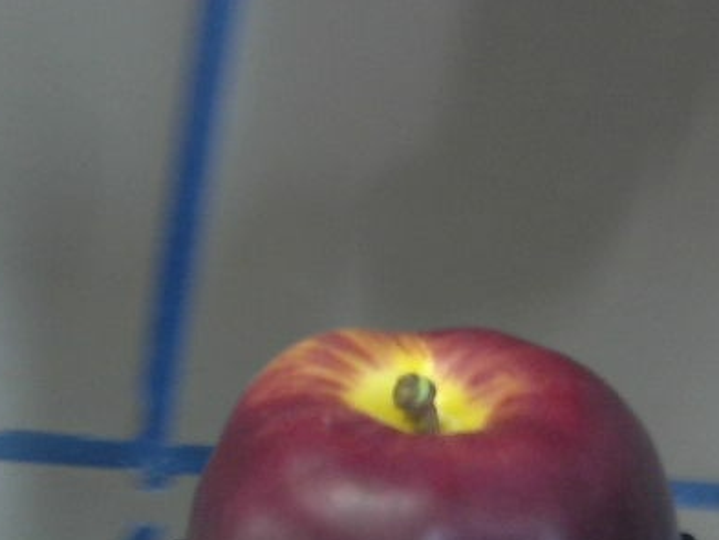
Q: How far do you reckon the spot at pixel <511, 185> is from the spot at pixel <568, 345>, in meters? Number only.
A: 0.054
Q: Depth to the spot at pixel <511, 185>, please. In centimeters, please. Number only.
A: 23.7
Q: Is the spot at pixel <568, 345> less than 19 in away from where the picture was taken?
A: yes
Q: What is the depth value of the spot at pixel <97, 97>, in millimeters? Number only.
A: 214
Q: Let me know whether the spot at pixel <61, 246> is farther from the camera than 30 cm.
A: no
